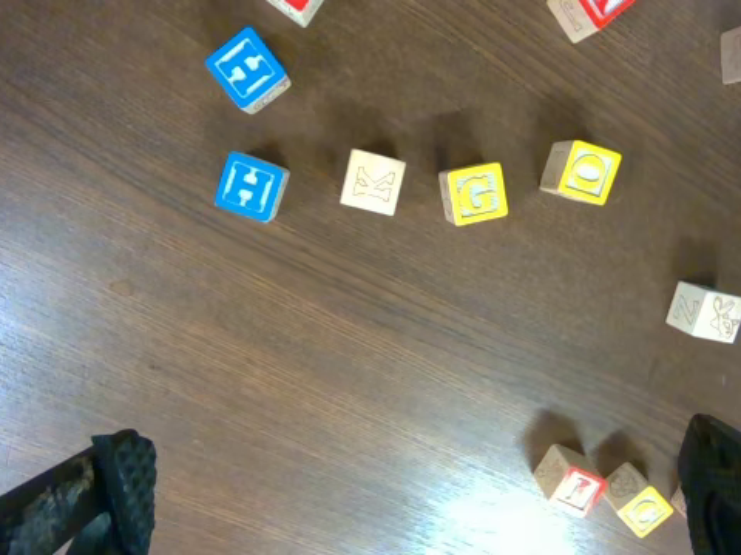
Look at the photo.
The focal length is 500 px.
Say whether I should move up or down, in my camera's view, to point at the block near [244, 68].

up

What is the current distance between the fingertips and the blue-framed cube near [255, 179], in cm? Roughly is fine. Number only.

21

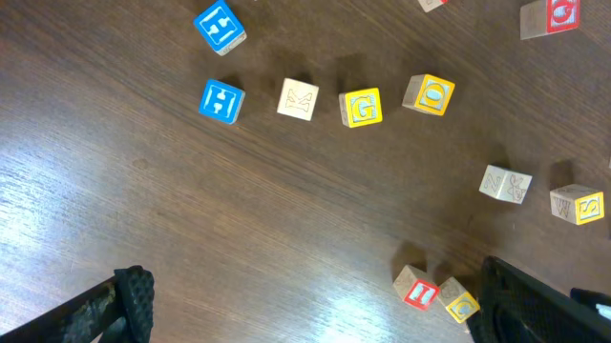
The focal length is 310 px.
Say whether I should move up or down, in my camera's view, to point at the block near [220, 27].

up

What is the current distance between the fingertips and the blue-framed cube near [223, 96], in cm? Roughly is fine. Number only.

21

